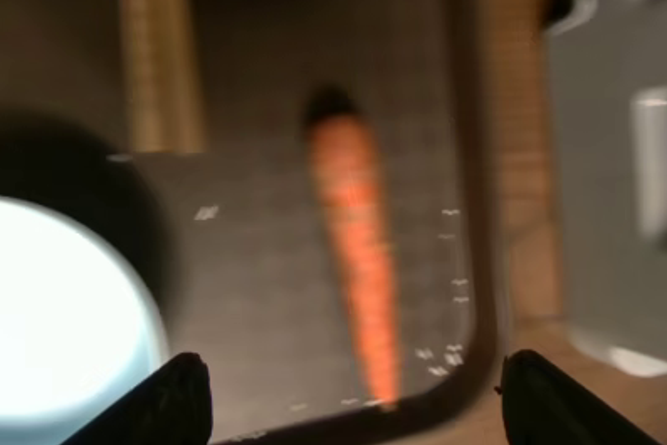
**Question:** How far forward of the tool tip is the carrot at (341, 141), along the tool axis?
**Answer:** Roughly 13.2 cm

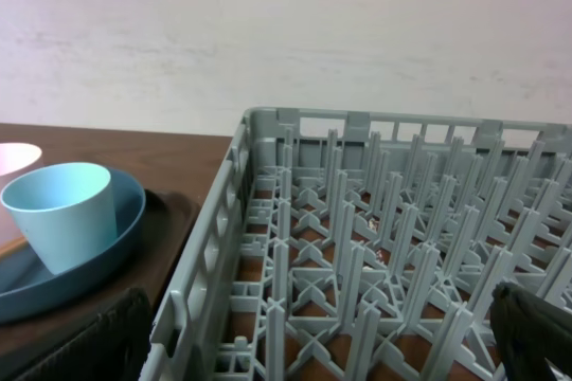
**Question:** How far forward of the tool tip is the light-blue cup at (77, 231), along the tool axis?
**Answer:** Roughly 16.3 cm

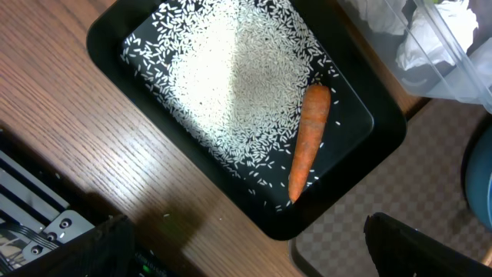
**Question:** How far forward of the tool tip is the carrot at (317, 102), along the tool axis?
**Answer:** Roughly 16.9 cm

